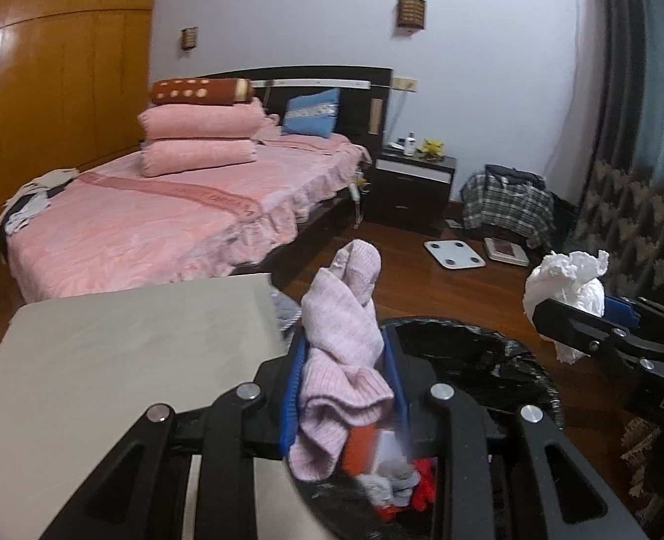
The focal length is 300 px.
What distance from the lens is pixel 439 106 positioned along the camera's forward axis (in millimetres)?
1732

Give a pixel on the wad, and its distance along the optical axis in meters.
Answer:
[569,284], 0.112 meters

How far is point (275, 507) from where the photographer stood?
0.217 m

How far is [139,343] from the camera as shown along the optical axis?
14.76 inches

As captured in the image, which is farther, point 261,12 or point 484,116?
point 261,12

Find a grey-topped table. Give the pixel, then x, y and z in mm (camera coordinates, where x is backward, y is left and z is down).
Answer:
(122, 358), at (-346, 303, 128)

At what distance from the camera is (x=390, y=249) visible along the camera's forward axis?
65.96 inches

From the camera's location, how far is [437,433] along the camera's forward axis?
0.065 meters

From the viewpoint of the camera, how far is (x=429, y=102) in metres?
1.744

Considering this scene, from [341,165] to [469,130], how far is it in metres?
0.944

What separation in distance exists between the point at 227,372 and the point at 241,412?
32.3cm

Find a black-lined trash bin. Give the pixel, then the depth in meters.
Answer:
[480,358], 0.393 meters

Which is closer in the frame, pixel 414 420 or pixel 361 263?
pixel 414 420

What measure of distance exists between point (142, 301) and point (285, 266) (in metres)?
0.807

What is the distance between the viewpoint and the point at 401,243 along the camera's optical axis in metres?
1.732

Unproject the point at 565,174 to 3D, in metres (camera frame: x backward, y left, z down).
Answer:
(-1.530, -1.591, -0.648)

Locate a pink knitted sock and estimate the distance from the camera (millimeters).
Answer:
(343, 334), 103 millimeters

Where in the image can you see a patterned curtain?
(647,235)

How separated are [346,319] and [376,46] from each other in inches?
88.38

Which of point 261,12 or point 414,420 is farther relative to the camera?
point 261,12

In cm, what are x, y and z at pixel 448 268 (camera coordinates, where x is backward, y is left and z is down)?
(-151.1, -61.5, -0.7)

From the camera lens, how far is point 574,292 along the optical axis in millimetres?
114
